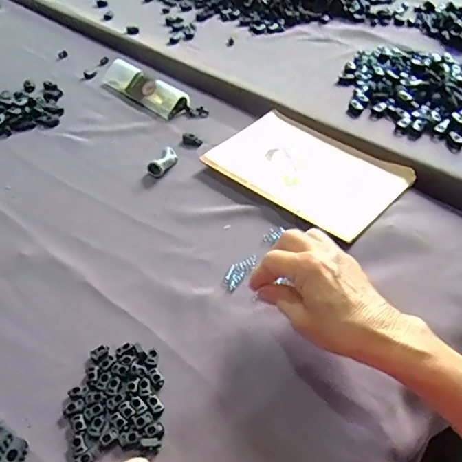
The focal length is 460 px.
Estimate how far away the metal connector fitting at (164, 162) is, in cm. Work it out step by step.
Edge pixels: (149, 174), (175, 151)
Real span ≈ 4.1 cm
Span in pixels = √((175 − 149)² + (174 − 151)²) = 35 px
Distance = focal length × real span ÷ span in pixels = 460 × 4.1 ÷ 35 = 53.9 cm
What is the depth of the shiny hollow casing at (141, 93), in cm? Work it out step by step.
Edge pixels: (107, 69), (183, 110)
Real span ≈ 12.6 cm
Span in pixels = √((183 − 107)² + (110 − 69)²) = 86 px
Distance = focal length × real span ÷ span in pixels = 460 × 12.6 ÷ 86 = 67.4 cm
